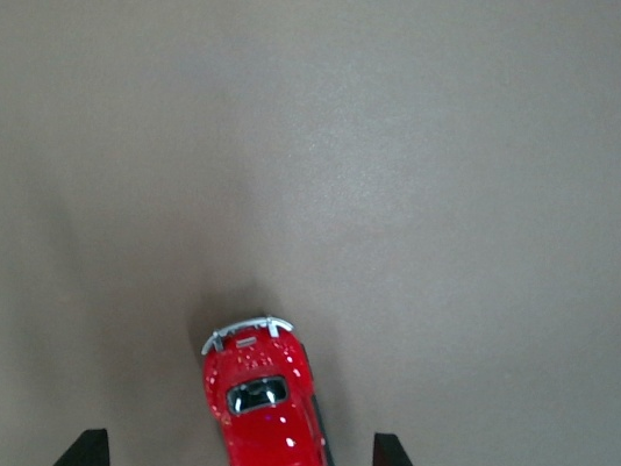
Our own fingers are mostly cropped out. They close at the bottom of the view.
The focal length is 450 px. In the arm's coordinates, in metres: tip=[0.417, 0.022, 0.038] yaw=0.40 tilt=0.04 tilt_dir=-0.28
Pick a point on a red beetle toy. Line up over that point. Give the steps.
Red beetle toy: pixel (272, 447)
Spot straight below the gripper: (246, 429)
Gap right in the image ~ 0.010 m
Gap up in the image ~ -0.007 m
Image right, in the arm's axes = (cos(yaw), sin(yaw)) = (cos(0.40), sin(0.40)) = (0.921, 0.389)
Image up, in the arm's axes = (-sin(yaw), cos(yaw)) = (-0.389, 0.921)
Move = gap right * image right + gap up * image up = 0.010 * (0.921, 0.389) + (-0.007) * (-0.389, 0.921) = (0.012, -0.003) m
Target = tip + move = (0.417, 0.022) + (0.012, -0.003) = (0.429, 0.019) m
Distance to move = sqrt(0.012**2 + (-0.003)**2) = 0.012 m
Lined up before moving (within 0.02 m)? 0.012 < 0.02, so yes
